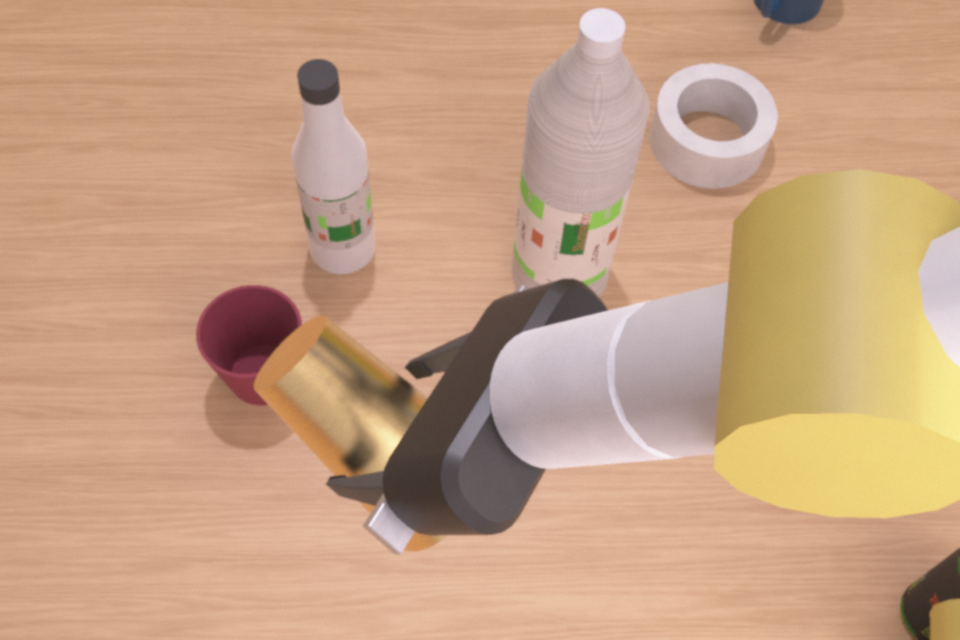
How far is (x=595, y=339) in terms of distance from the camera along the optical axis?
38.0 cm

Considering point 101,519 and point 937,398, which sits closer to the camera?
point 937,398

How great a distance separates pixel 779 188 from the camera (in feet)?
1.073

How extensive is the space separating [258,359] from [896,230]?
720 mm

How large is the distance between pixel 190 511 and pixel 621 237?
1.479 feet

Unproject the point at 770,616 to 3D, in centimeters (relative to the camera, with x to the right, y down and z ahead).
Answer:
(22.5, 23.0, 86.5)

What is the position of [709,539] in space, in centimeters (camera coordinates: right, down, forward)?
(18.4, 17.6, 89.4)

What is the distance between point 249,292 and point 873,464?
676 mm

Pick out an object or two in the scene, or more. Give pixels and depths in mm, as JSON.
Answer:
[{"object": "bottle", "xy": [579, 158], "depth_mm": 797}, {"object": "cup", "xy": [245, 334], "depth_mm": 945}]

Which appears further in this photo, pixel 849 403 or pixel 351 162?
pixel 351 162

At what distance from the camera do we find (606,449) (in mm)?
386

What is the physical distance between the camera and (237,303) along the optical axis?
35.96 inches

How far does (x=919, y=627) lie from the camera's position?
842 millimetres

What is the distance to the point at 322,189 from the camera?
2.926 feet

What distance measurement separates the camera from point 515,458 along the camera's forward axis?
0.427m

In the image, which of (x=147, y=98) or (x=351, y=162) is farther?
(x=147, y=98)

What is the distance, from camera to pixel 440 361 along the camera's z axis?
0.537m

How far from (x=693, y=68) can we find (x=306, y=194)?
0.407 metres
